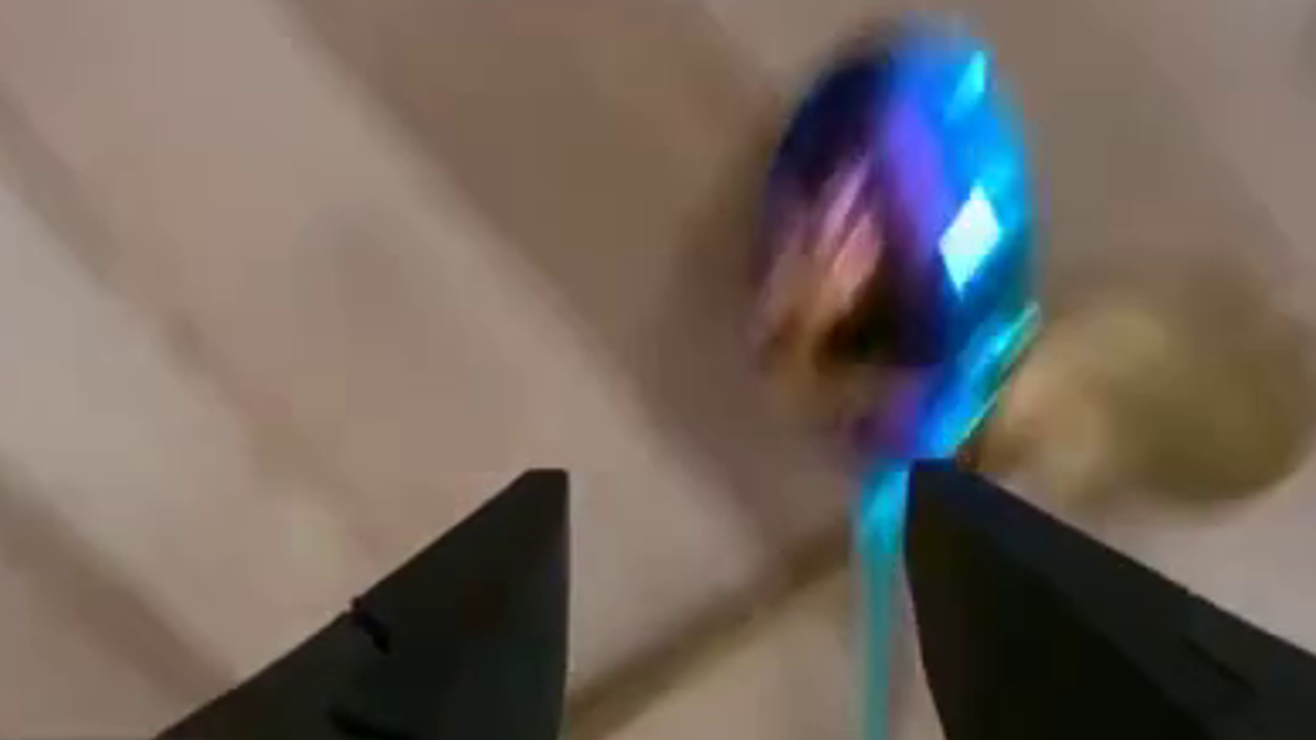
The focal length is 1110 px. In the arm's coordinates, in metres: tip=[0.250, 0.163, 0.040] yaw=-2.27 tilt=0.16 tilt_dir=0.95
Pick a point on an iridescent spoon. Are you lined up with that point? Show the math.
Iridescent spoon: pixel (910, 222)
Going straight down, the gripper lands at: (765, 357)
Error right in the picture ≈ 0.017 m
Error up in the picture ≈ 0.021 m
Picture right, in the arm's axes = (cos(yaw), sin(yaw)) = (cos(-2.27), sin(-2.27)) = (-0.644, -0.765)
Picture up, in the arm's axes = (-sin(yaw), cos(yaw)) = (0.765, -0.644)
Move = error right · picture right + error up · picture up = 0.017 · (-0.644, -0.765) + 0.021 · (0.765, -0.644) = (0.005, -0.027) m
New position = tip + move = (0.250, 0.163) + (0.005, -0.027) = (0.255, 0.136) m
Length of the move = √(0.005² + (-0.027)²) = 0.027 m
Lined up (within 0.02 m)? 0.027 ≥ 0.02, so no
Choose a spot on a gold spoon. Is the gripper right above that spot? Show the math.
Gold spoon: pixel (1188, 392)
Going straight down, the gripper lands at: (765, 357)
Error right in the picture ≈ 0.058 m
Error up in the picture ≈ -0.007 m
Picture right, in the arm's axes = (cos(yaw), sin(yaw)) = (cos(-2.27), sin(-2.27)) = (-0.644, -0.765)
Picture up, in the arm's axes = (-sin(yaw), cos(yaw)) = (0.765, -0.644)
Move = error right · picture right + error up · picture up = 0.058 · (-0.644, -0.765) + (-0.007) · (0.765, -0.644) = (-0.043, -0.040) m
New position = tip + move = (0.250, 0.163) + (-0.043, -0.040) = (0.207, 0.123) m
Length of the move = √((-0.043)² + (-0.040)²) = 0.059 m
Lined up (within 0.02 m)? 0.059 ≥ 0.02, so no
